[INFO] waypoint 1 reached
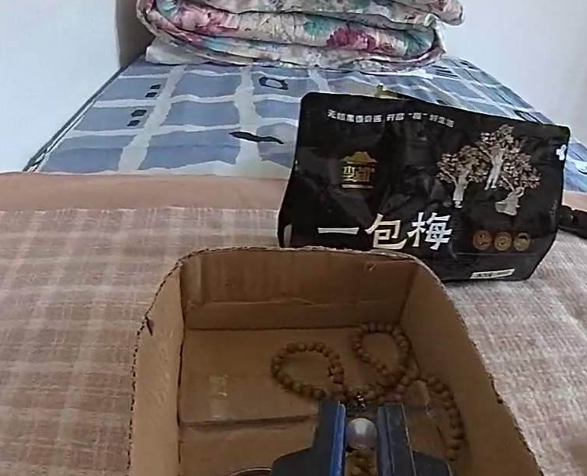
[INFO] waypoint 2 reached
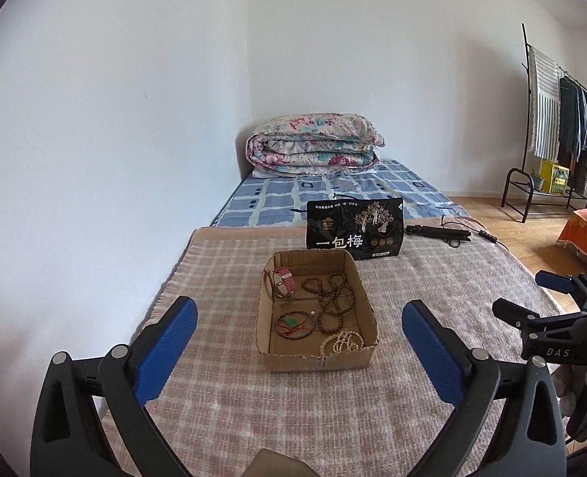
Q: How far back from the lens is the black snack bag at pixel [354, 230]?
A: 56.6 centimeters.
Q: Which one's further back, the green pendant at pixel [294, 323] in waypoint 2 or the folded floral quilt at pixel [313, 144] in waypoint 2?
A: The folded floral quilt.
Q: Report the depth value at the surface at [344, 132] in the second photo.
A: 116.1 centimeters.
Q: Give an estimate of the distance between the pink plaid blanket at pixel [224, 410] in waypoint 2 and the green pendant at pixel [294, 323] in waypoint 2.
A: 19.6 centimeters.
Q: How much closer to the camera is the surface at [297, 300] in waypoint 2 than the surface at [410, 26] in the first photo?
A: 56.1 centimeters.
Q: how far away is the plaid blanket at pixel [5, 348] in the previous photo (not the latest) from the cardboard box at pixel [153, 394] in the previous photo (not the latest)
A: 14.9 centimeters.
